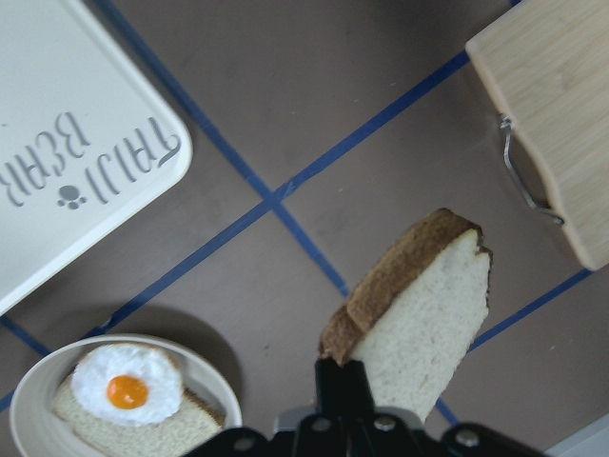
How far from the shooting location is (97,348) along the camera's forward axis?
369 millimetres

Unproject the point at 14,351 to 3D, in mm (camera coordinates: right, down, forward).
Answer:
(-255, 108, 385)

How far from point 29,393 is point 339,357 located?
349 millimetres

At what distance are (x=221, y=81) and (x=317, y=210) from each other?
0.12 m

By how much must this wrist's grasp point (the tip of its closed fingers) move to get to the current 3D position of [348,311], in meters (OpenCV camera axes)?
(0.004, -0.027, 0.002)

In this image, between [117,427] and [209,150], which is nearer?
[209,150]

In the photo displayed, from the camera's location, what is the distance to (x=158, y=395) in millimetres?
384

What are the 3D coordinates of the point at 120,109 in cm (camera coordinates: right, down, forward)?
(-13.5, -8.7, 32.0)

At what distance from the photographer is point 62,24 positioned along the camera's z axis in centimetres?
29.7

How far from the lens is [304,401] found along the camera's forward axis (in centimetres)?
43.9

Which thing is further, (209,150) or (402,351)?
(209,150)

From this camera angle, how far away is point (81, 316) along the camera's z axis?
0.38m

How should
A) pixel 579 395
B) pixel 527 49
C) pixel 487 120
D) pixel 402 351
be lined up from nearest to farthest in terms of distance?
pixel 402 351 → pixel 527 49 → pixel 487 120 → pixel 579 395

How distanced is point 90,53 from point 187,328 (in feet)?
0.77

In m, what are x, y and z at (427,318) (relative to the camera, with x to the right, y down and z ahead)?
(0.045, 0.034, 0.166)

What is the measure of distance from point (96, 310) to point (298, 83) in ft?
0.83

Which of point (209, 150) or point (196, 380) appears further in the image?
point (196, 380)

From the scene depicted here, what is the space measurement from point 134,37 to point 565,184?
0.35m

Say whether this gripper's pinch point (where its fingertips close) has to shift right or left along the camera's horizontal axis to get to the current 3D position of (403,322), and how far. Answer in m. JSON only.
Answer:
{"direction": "right", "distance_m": 0.023}

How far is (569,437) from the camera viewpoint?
49.4cm

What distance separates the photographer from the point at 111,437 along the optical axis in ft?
1.33

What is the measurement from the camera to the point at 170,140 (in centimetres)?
33.2

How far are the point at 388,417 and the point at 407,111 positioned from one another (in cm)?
27.4

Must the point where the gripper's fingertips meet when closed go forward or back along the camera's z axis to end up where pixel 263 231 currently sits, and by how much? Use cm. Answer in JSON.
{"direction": "forward", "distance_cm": 20.8}

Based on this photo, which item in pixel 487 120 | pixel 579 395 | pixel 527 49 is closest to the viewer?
pixel 527 49

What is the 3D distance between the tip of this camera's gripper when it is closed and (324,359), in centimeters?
1.2

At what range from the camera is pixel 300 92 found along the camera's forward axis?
13.01 inches
